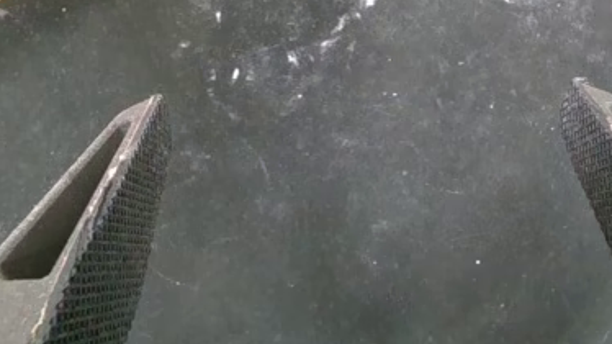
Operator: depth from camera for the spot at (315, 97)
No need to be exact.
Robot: 10 inches
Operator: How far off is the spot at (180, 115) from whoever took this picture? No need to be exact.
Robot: 10 inches
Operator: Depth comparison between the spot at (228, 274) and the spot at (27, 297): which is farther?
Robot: the spot at (228, 274)
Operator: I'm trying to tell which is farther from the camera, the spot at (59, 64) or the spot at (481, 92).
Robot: the spot at (481, 92)
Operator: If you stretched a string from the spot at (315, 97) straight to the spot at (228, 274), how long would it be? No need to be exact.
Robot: 4 inches
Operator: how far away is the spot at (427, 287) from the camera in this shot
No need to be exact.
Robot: 10 inches
